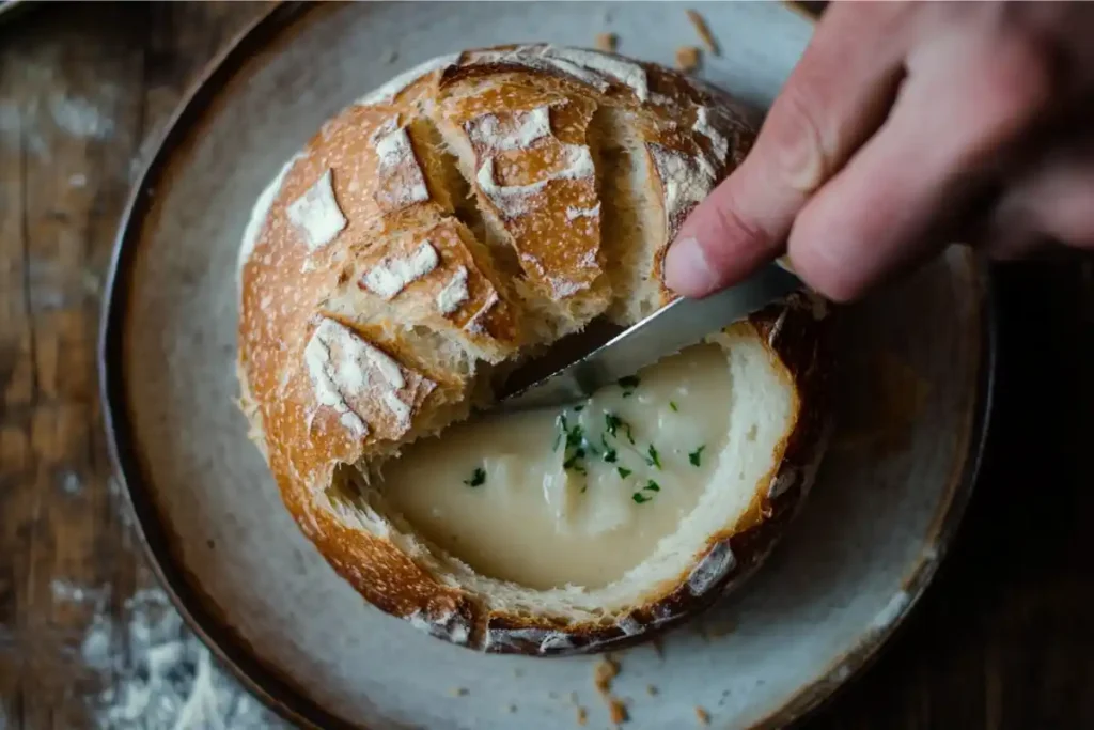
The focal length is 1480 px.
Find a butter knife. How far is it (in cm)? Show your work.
Pixel: (645, 343)
Edges: (495, 408), (796, 277)
Apparent size = √((796 − 495)² + (408 − 277)²) = 328 px
Physical size ≈ 8.7 cm
Distance from the camera = focal length × physical size ÷ apparent size = 1480 × 8.7 ÷ 328 = 39.3 cm
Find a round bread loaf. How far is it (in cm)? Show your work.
Pixel: (484, 294)
Edges: (418, 66), (610, 645)
Apparent size = √((610 − 418)² + (645 − 66)²) = 610 px
Physical size ≈ 16.2 cm
Distance from the camera = focal length × physical size ÷ apparent size = 1480 × 16.2 ÷ 610 = 39.3 cm
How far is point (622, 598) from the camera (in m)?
0.400
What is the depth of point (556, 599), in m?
0.403
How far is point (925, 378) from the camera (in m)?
0.439
